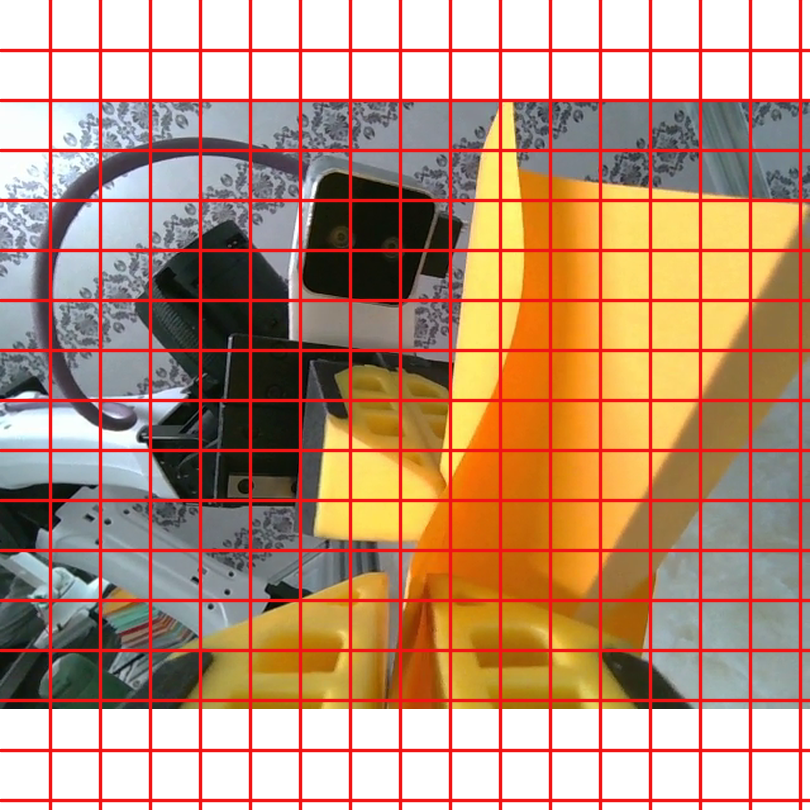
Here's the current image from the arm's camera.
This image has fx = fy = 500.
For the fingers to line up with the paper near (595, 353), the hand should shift 0.03 meters to the right.
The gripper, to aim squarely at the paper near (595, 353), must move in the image up.
